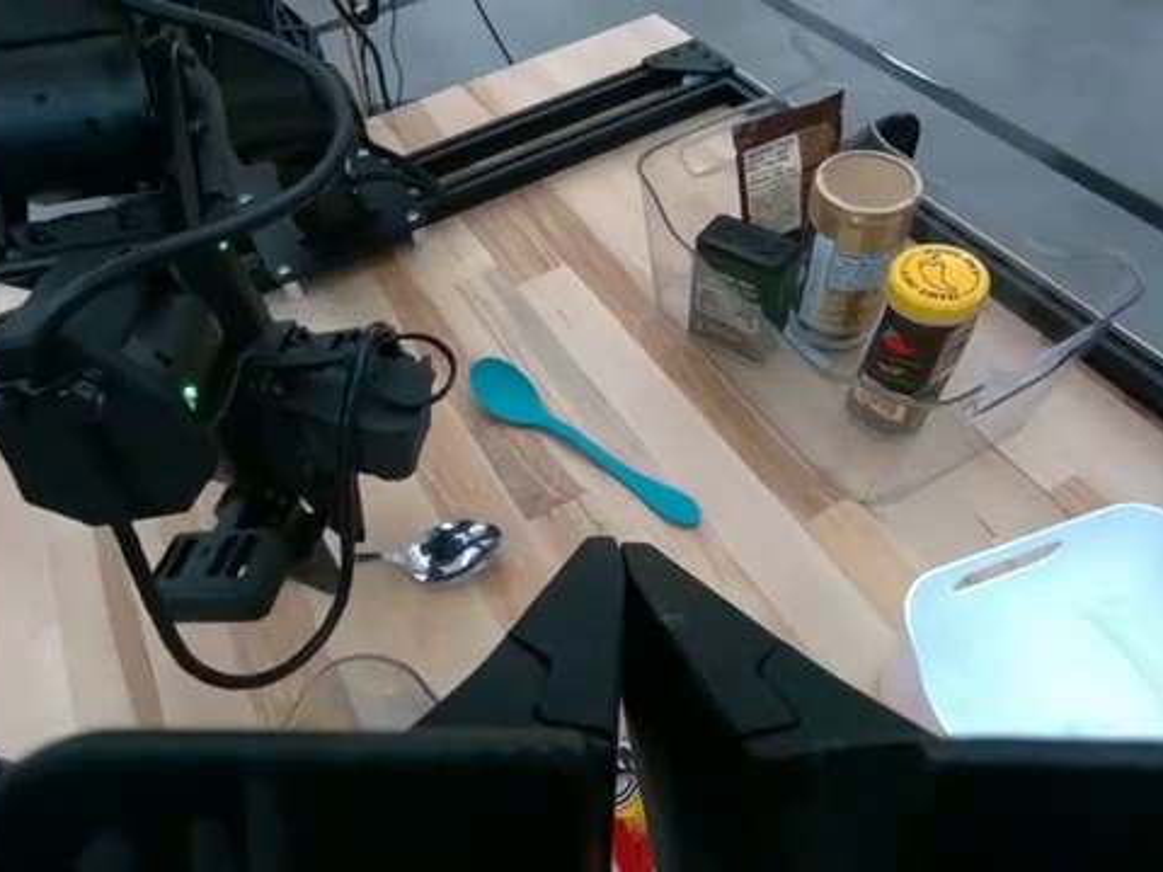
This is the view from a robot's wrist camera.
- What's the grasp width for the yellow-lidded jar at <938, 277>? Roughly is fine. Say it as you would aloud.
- Forty-six millimetres.
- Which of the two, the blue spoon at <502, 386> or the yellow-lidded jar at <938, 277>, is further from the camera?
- The blue spoon.
